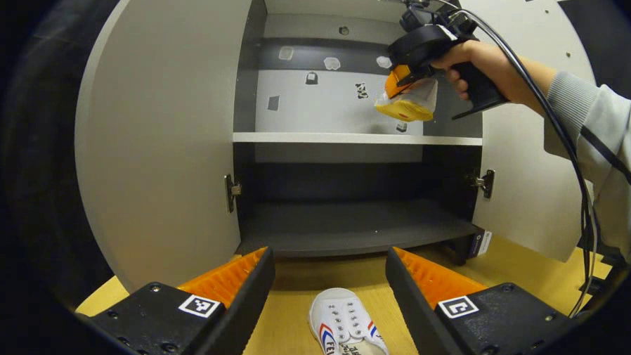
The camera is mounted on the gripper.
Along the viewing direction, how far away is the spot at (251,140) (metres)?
It's about 0.304 m away.
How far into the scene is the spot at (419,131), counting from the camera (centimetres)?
58.8 cm.
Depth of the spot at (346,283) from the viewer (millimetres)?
Roughly 373 mm from the viewpoint.
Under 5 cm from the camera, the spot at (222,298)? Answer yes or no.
No.
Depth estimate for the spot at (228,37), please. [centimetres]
I'd estimate 22.9 cm.
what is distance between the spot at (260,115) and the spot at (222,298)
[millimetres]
Somewhere around 537 mm.
